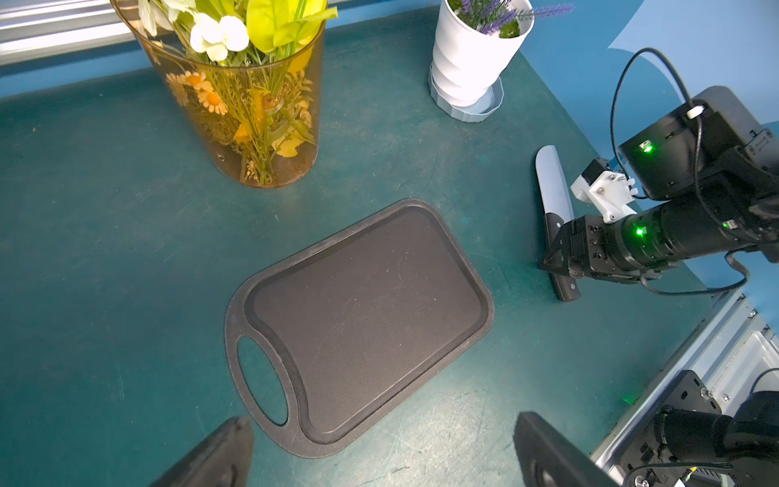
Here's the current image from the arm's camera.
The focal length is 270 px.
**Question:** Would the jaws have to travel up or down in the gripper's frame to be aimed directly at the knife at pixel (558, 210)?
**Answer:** down

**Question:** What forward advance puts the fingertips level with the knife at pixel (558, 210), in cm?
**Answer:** about 35.0cm

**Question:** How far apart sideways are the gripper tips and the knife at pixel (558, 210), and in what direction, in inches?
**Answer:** right 10.7in

